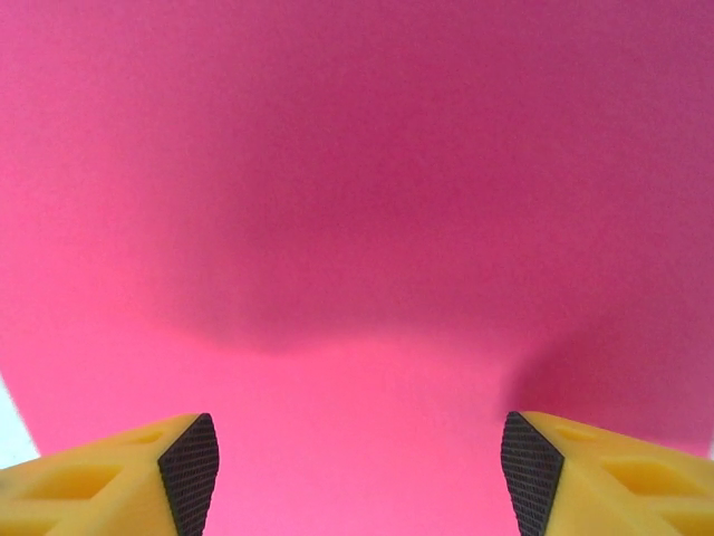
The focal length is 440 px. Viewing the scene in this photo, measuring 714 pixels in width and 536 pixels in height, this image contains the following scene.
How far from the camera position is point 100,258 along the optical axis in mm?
106

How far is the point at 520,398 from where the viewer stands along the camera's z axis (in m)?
0.095

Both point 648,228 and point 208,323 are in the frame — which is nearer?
point 648,228

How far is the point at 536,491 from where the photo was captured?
77 millimetres

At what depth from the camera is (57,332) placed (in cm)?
12.1

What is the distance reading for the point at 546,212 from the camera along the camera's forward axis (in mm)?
78

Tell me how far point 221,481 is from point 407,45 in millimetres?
126

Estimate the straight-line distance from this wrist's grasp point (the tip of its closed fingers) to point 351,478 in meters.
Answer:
0.032

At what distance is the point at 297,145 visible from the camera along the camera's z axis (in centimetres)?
8.3

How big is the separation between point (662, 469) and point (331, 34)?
0.286ft

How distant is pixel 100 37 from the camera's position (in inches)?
3.30

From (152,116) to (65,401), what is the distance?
0.316ft

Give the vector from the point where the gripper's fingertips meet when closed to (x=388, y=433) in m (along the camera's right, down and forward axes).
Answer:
(0.008, 0.005, 0.015)

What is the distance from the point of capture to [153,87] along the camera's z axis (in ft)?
0.280

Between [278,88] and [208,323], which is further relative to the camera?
[208,323]

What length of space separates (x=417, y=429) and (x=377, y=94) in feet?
0.248

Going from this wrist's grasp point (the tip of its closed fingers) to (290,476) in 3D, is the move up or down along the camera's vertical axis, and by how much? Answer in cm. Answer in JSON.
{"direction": "down", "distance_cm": 2.3}

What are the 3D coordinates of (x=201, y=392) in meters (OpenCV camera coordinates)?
(-0.040, 0.033, 0.117)

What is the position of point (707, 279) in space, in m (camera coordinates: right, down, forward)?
(0.062, 0.002, 0.076)

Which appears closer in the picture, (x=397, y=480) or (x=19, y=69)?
(x=19, y=69)

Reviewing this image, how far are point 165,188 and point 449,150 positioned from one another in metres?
0.060

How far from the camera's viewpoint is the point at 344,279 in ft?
0.305

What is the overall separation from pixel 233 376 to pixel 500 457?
68 millimetres

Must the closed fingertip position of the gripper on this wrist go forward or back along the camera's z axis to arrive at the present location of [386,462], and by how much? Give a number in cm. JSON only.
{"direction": "forward", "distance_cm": 1.9}

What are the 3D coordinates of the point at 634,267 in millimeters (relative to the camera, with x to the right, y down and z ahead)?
(51, 0, 78)
